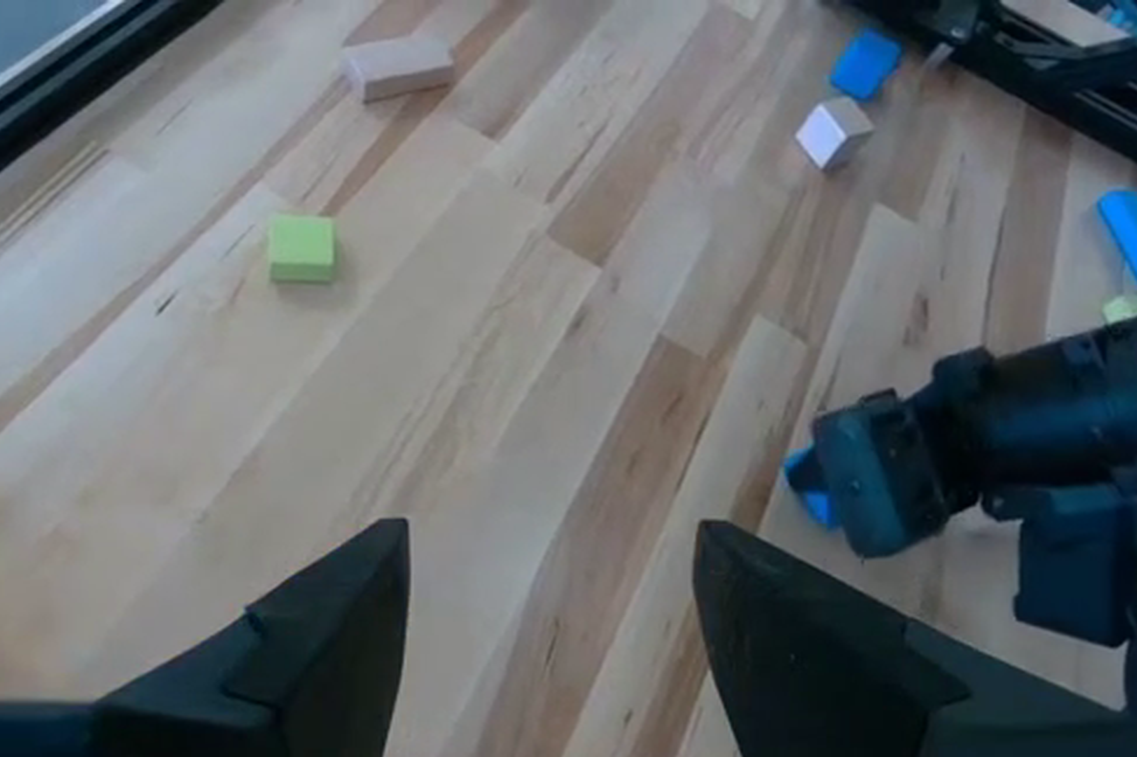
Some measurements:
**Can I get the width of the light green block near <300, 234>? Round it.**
Around 0.03 m

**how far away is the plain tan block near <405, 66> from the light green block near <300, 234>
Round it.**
Around 0.15 m

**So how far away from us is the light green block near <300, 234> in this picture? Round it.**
Around 0.37 m

